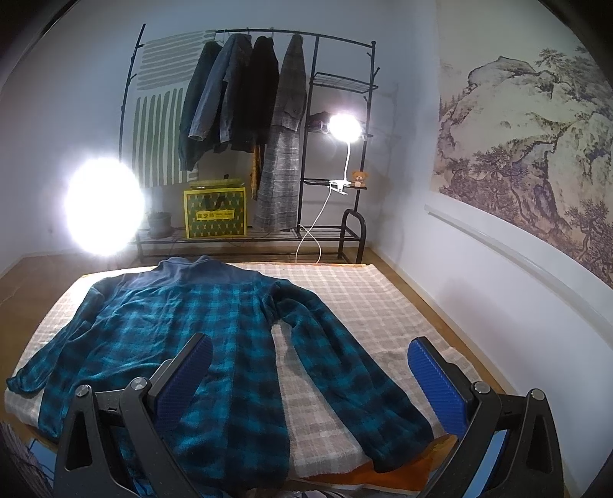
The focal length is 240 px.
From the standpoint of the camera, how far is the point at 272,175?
3.362ft

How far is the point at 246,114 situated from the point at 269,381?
3.321ft

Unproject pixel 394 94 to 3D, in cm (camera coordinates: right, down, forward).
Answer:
(63.1, -125.3, 131.1)

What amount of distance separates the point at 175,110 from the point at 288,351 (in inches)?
49.06

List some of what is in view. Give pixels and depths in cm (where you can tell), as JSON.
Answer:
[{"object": "clip lamp", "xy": [345, 128], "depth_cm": 95.9}, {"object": "black garment rack", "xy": [309, 95]}, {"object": "small teddy bear", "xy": [360, 177], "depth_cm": 125.3}, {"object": "landscape mural", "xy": [529, 153]}]

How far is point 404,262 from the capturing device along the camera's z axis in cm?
151.2

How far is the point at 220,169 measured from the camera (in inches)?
49.46

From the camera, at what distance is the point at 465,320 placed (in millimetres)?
966

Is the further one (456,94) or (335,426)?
(456,94)

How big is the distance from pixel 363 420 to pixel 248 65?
4.209 feet

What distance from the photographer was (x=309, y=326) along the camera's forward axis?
52.9 centimetres

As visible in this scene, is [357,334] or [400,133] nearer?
[357,334]

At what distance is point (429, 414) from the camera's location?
32.1 cm

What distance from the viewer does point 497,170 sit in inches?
27.24

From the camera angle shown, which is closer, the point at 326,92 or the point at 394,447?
the point at 394,447

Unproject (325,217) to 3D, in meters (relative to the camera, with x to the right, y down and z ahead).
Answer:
(0.130, -0.356, 1.743)

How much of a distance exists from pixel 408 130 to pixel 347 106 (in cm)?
43.8

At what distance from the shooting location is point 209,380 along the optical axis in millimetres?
372
